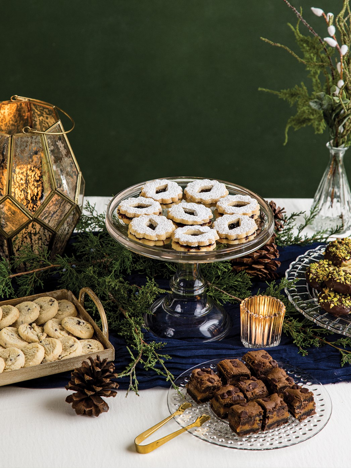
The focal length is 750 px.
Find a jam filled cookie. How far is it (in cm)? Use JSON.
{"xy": [238, 206], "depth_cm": 128.1}
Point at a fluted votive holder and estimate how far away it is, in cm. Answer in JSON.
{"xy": [261, 321], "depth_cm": 117.4}
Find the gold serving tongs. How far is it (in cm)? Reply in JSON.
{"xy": [170, 435], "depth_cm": 101.5}
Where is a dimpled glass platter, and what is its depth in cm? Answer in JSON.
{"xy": [259, 438], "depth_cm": 101.0}
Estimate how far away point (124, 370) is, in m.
1.149
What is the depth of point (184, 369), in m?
1.149
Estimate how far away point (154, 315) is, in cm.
128.2
